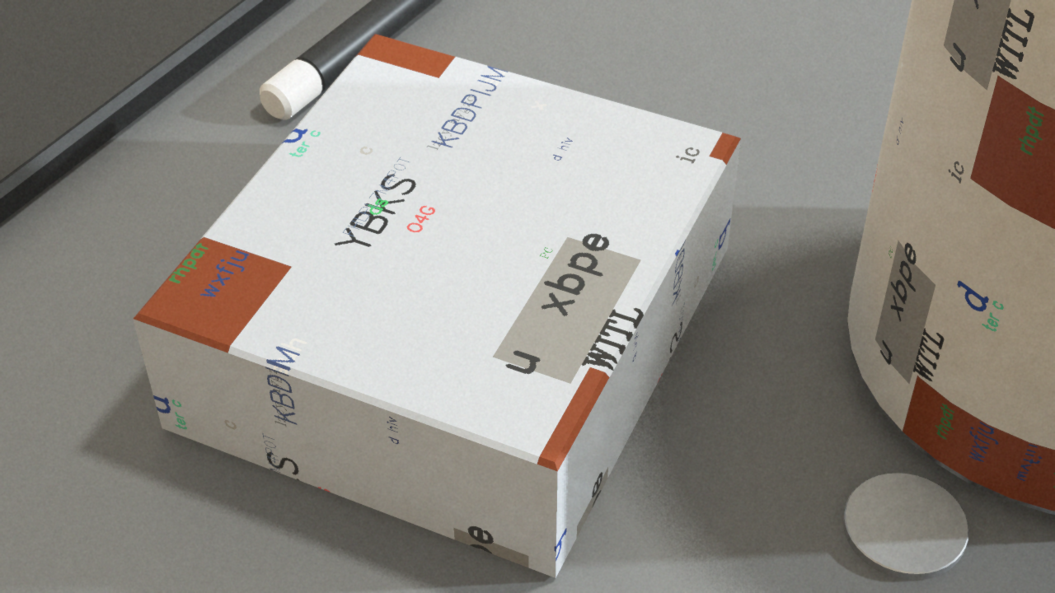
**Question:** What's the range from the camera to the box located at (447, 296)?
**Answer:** 0.246 m.

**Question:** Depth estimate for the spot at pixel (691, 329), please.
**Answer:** 0.279 m.

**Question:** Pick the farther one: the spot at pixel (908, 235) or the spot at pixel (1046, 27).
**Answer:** The spot at pixel (908, 235).

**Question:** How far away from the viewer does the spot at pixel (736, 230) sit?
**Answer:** 0.296 m.

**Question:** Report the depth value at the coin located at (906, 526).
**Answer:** 0.248 m.

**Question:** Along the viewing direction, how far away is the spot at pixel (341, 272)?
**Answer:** 0.250 m.

